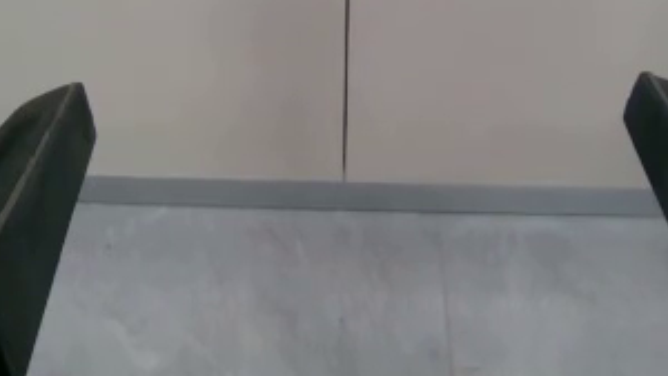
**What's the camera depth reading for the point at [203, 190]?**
about 101.7 centimetres

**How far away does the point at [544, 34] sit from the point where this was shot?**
about 71.4 centimetres

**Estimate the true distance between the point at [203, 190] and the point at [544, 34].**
about 51.7 centimetres

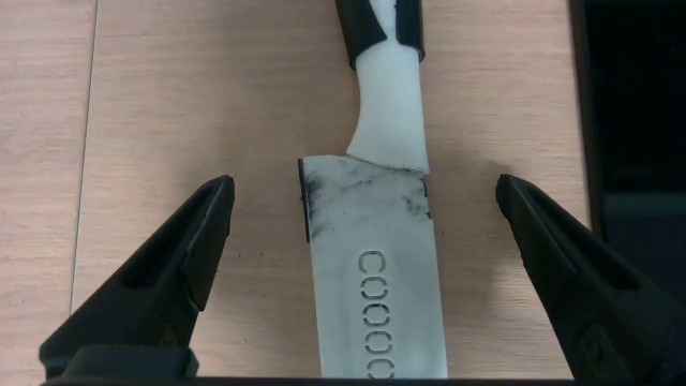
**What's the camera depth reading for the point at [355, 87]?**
about 13.0 centimetres

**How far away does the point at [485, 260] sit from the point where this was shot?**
about 12.0 centimetres

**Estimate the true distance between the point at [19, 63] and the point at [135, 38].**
about 4.9 centimetres

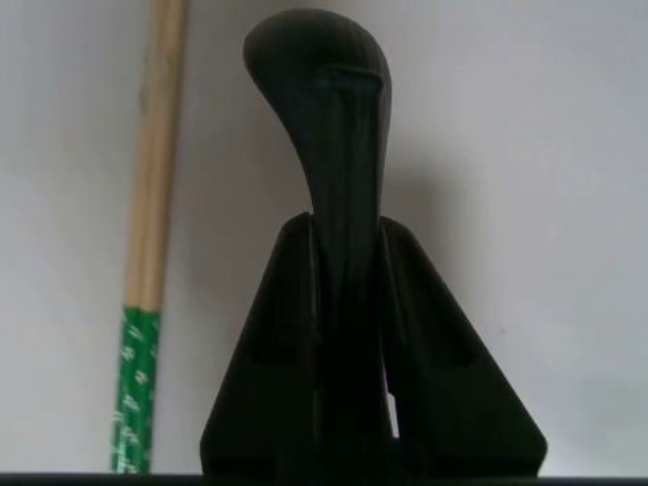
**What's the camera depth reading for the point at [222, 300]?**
about 17.8 centimetres

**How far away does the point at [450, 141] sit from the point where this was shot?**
about 17.4 centimetres

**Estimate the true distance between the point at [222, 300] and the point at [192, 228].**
about 3.2 centimetres

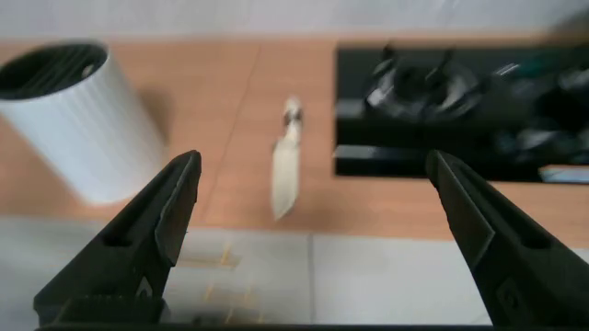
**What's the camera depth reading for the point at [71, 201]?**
about 47.0 centimetres

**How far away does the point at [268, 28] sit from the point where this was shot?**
about 77.9 centimetres

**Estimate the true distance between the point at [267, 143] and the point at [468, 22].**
about 60.4 centimetres

